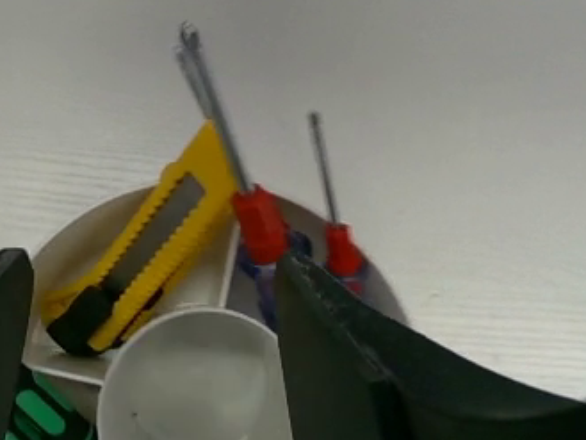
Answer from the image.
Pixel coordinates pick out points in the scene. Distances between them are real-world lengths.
The distance separating the point at 326,335 and the point at 389,157 is roughly 0.245m.
Relative to the point at 373,394, the point at 18,412 is further back by 0.123m.
The direct distance between the point at 560,237 and the point at 316,337 works out to 0.267m.
Of the point at 389,157 and the point at 316,337, the camera is closer to the point at 316,337.
The camera's distance to the point at 348,155 is greater than its distance to the point at 326,335 by 0.234m.
